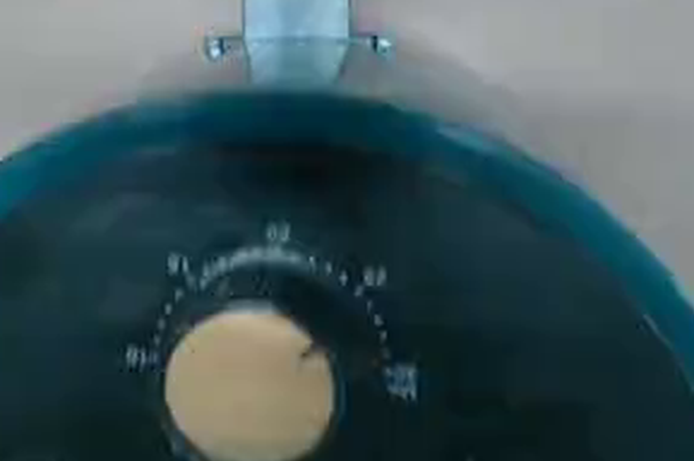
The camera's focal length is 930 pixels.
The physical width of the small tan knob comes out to 3.0 cm.
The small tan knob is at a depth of 16.3 cm.
